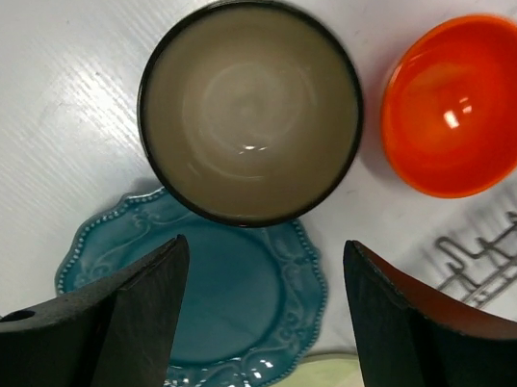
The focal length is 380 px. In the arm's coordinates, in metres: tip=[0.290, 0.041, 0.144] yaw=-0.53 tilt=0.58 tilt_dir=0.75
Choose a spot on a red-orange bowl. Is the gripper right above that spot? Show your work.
Red-orange bowl: pixel (464, 108)
Where the gripper would land: (243, 178)
Error right in the image ~ 0.157 m
Error up in the image ~ 0.043 m
Image right, in the arm's axes = (cos(yaw), sin(yaw)) = (cos(-0.53), sin(-0.53)) = (0.863, -0.506)
Image up, in the arm's axes = (-sin(yaw), cos(yaw)) = (0.506, 0.863)
Move = error right * image right + error up * image up = 0.157 * (0.863, -0.506) + 0.043 * (0.506, 0.863) = (0.157, -0.042) m
New position = tip + move = (0.290, 0.041) + (0.157, -0.042) = (0.447, -0.001) m
Length of the move = sqrt(0.157**2 + (-0.042)**2) = 0.163 m
Lined up (within 0.02 m)? 0.163 >= 0.02, so no
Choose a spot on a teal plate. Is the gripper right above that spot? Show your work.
Teal plate: pixel (254, 300)
Where the gripper would land: (243, 178)
Error right in the image ~ 0.009 m
Error up in the image ~ -0.113 m
Image right, in the arm's axes = (cos(yaw), sin(yaw)) = (cos(-0.53), sin(-0.53)) = (0.863, -0.506)
Image up, in the arm's axes = (-sin(yaw), cos(yaw)) = (0.506, 0.863)
Move = error right * image right + error up * image up = 0.009 * (0.863, -0.506) + (-0.113) * (0.506, 0.863) = (-0.049, -0.102) m
New position = tip + move = (0.290, 0.041) + (-0.049, -0.102) = (0.241, -0.061) m
Length of the move = sqrt((-0.049)**2 + (-0.102)**2) = 0.113 m
Lined up (within 0.02 m)? 0.113 >= 0.02, so no
